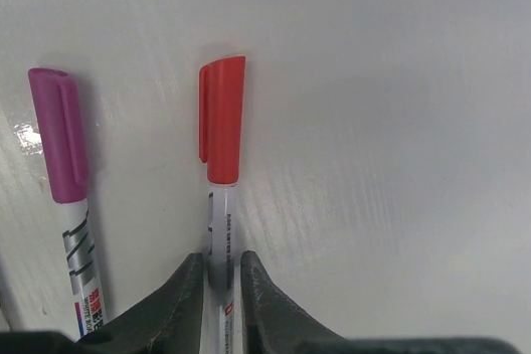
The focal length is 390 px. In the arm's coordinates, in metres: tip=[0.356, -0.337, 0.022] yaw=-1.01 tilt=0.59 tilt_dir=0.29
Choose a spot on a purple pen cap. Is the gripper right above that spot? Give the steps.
Purple pen cap: pixel (54, 94)
Going straight down, the gripper lands at: (222, 259)
Gap right in the image: about -0.052 m
Gap up in the image: about 0.061 m
Image right, in the arm's axes = (cos(yaw), sin(yaw)) = (cos(-1.01), sin(-1.01)) = (0.532, -0.847)
Image up, in the arm's axes = (-sin(yaw), cos(yaw)) = (0.847, 0.532)
Move = gap right * image right + gap up * image up = -0.052 * (0.532, -0.847) + 0.061 * (0.847, 0.532) = (0.024, 0.076) m
Goal = tip + move = (0.356, -0.337) + (0.024, 0.076) = (0.380, -0.261) m
Length of the move = sqrt(0.024^2 + 0.076^2) = 0.080 m
Lined up (within 0.02 m)? 0.080 >= 0.02, so no
